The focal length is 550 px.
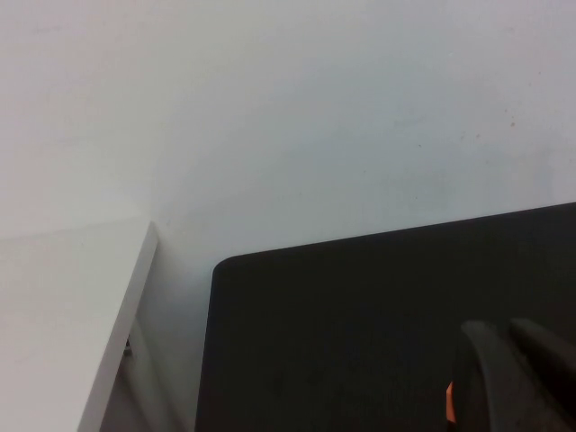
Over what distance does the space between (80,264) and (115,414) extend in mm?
329

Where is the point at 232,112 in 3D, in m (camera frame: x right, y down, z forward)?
(-0.069, -0.131, 0.657)

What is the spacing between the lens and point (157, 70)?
2.063 feet

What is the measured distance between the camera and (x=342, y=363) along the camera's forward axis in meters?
0.563

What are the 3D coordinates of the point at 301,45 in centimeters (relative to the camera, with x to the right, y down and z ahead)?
(1.2, -19.9, 62.2)

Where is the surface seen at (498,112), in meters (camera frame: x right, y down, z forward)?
(0.254, -0.133, 0.673)

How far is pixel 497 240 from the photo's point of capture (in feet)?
2.274

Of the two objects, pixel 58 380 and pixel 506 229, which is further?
pixel 506 229

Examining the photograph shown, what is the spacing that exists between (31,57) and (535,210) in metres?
0.650

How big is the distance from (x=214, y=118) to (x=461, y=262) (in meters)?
0.346

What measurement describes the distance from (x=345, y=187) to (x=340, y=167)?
0.098ft

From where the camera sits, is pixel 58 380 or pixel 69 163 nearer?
pixel 58 380

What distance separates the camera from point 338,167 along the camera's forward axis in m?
0.701

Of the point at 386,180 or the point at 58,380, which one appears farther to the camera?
the point at 386,180

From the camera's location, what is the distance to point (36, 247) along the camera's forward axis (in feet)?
2.360

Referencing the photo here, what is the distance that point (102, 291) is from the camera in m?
0.614

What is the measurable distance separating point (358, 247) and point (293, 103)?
8.35 inches

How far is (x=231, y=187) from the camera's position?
0.708m

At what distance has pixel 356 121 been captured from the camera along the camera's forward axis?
67.1 cm

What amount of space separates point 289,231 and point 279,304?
0.403 feet

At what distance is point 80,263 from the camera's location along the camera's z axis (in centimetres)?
67.1
